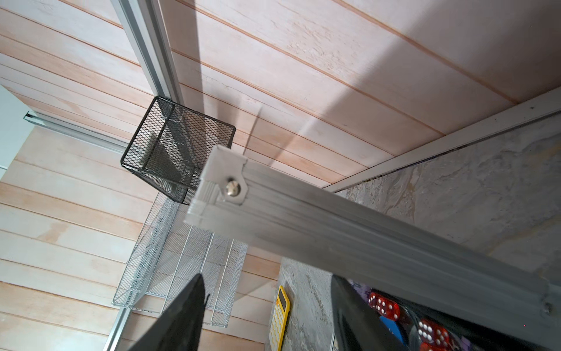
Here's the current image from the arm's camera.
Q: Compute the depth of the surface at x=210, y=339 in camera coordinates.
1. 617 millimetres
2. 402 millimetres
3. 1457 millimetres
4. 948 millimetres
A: 1.
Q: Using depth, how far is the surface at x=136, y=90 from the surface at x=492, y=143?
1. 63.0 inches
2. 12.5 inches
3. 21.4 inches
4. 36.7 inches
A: 3.
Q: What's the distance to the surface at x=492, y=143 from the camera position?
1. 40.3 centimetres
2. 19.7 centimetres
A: 2.
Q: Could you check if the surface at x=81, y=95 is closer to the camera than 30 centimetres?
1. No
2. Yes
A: 1.
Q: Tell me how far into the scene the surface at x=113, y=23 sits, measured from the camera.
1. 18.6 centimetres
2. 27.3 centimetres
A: 2.
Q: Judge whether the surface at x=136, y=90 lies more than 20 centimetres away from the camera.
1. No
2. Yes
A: 2.
